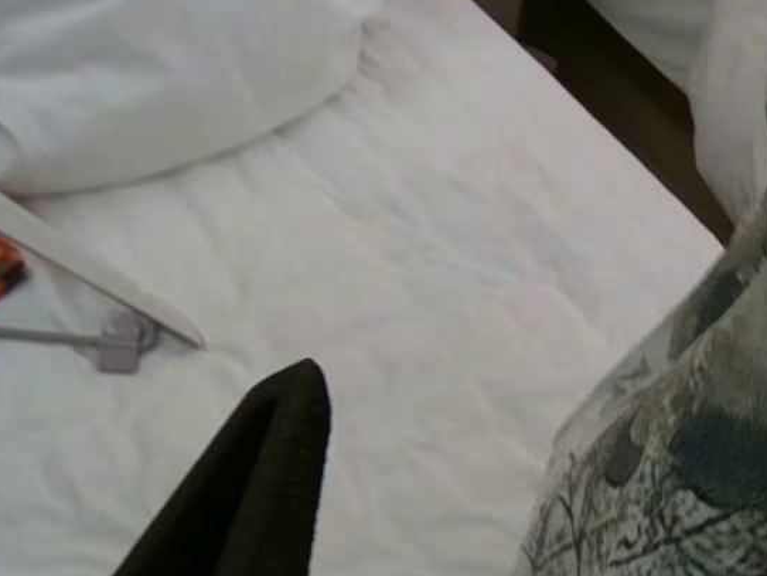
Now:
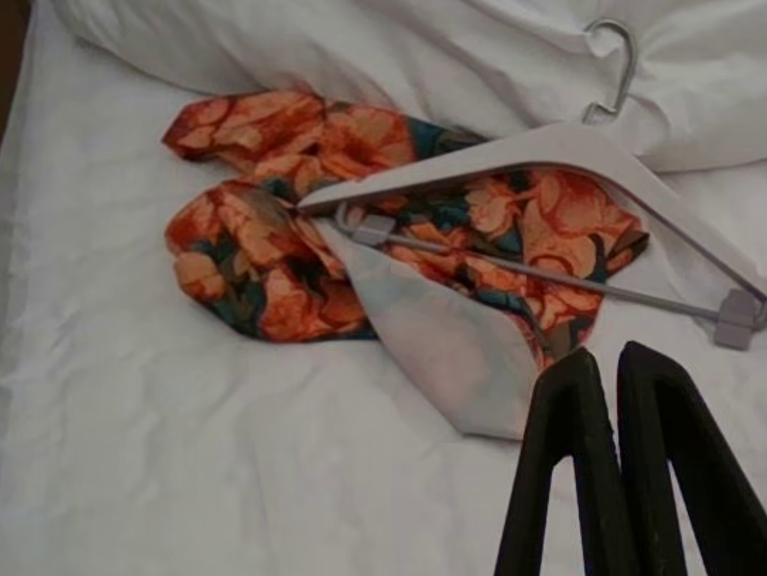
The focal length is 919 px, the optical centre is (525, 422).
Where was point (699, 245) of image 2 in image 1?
[70, 270]
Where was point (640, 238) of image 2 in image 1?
[14, 268]
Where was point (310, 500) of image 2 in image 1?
out of view
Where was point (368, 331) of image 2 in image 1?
out of view
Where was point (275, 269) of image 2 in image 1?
out of view
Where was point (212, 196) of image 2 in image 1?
out of view
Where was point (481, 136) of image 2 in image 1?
out of view
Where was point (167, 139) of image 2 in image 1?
out of view
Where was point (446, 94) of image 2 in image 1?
out of view
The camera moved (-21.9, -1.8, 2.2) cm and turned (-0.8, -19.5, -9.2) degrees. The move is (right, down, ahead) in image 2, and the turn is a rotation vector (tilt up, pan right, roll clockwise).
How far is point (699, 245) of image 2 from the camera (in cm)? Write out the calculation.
Match in image 1: (70, 270)
Lens distortion: small
With the camera's turn undone = (70, 270) rotated by (0.8, 19.5, 9.2) degrees = (440, 231)
Shift in x = 440 − 699 = -259 px
Pixels from centre = 440 − 525 = -85 px
Depth = (focal length × move right − pixels from centre × move ahead) ÷ shift = (919 × (-21.9) − (-85) × 2.2) ÷ (-259) = (-20126.1 − (-187)) ÷ (-259) = -19939.1 ÷ (-259) = 77.0 cm
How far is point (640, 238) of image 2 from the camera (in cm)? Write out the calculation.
Match in image 1: (14, 268)
Lens distortion: small
With the camera's turn undone = (14, 268) rotated by (0.8, 19.5, 9.2) degrees = (396, 225)
Shift in x = 396 − 640 = -244 px
Pixels from centre = 396 − 525 = -129 px
Depth = (focal length × move right − pixels from centre × move ahead) ÷ shift = (919 × (-21.9) − (-129) × 2.2) ÷ (-244) = (-20126.1 − (-283.8)) ÷ (-244) = -19842.3 ÷ (-244) = 81.3 cm
